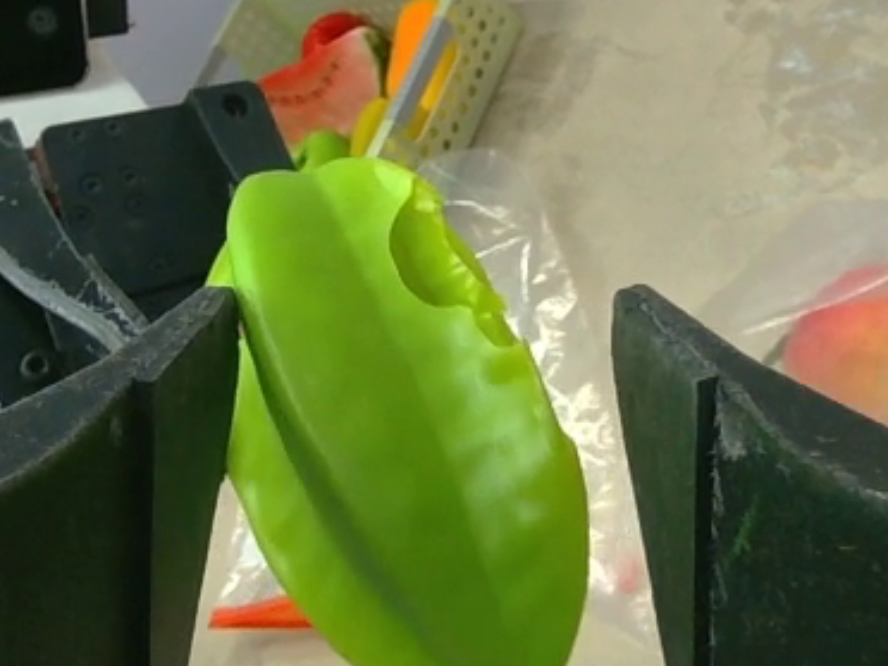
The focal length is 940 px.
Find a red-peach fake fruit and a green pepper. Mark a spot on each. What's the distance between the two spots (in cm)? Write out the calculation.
Red-peach fake fruit: at (886, 342), depth ≈ 33.8 cm
Green pepper: at (404, 466), depth ≈ 13.1 cm
Difference across the image ≈ 16.9 cm
Depth difference = 33.8 - 13.1 = 20.7 cm
Total distance = √(difference across the image² + depth difference²) = √(16.9² + 20.7²) = 26.7 cm
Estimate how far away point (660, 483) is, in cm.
12.1
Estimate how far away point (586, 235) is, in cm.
55.1
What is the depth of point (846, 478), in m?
0.07
